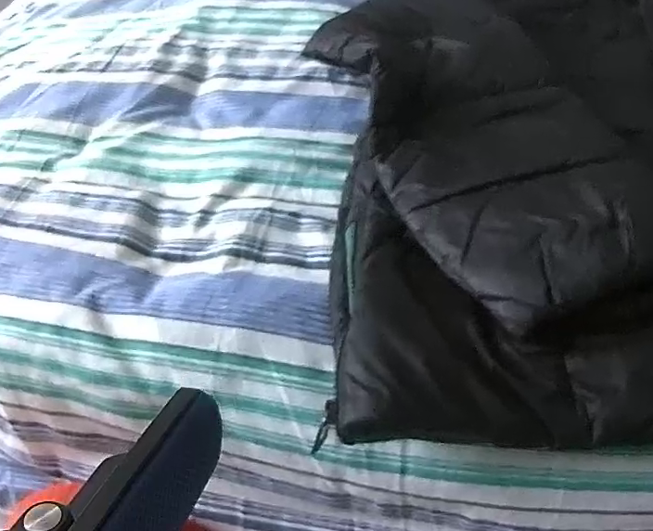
Any idea how far the point at (544, 470) is from the point at (287, 374)? (Unit: inches)
5.3
distance from camera to the point at (206, 89)? (Unit: inches)
19.2
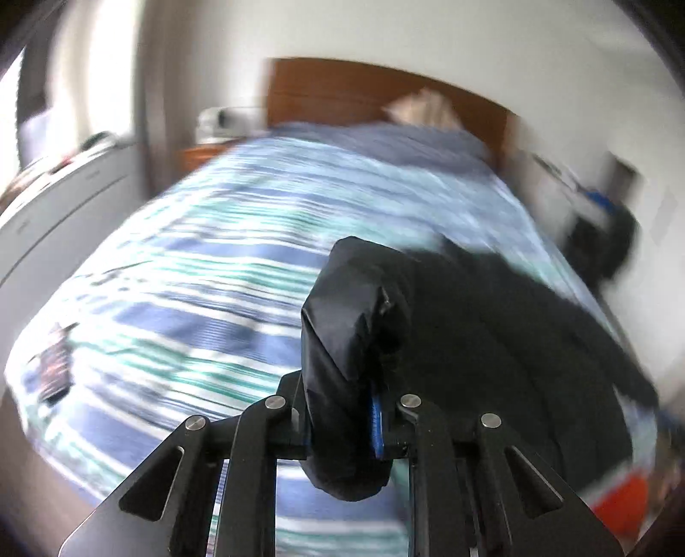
Any idea how far the point at (181, 418) is from the point at (456, 193)? (Unit: inches)
47.7
distance from camera to the point at (330, 488)? (Unit: inches)
3.4
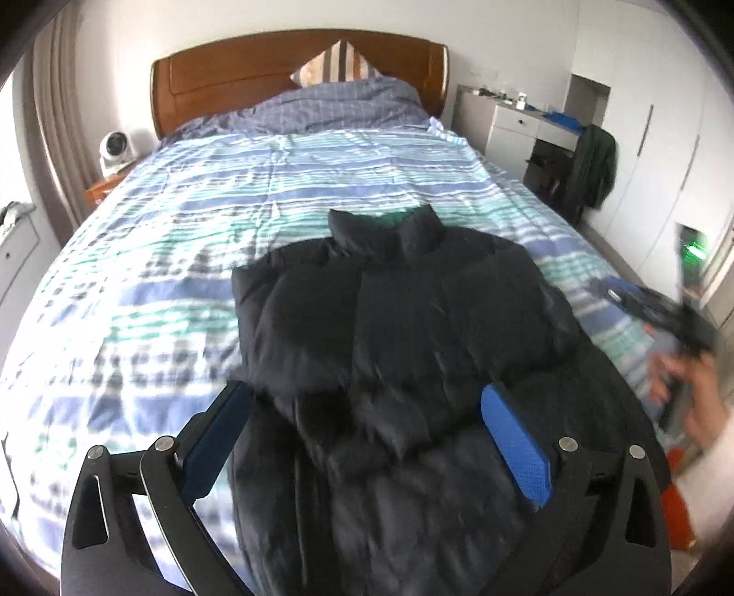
Any idea how far the point at (261, 408) is from the point at (144, 237)? (Unit: inches)
20.2
distance from camera to the point at (197, 160)? (Unit: inches)
30.9
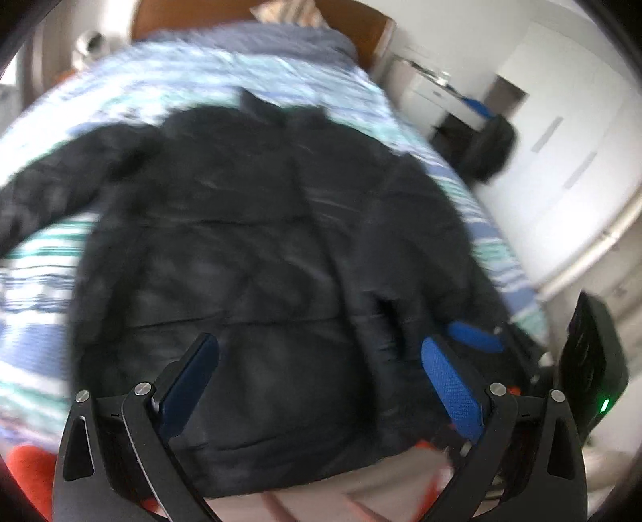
Any idea how far the point at (527, 250) is from the point at (410, 95)? (Unit: inches)
60.4
distance from camera to the point at (421, 88)? (Unit: inches)
50.0
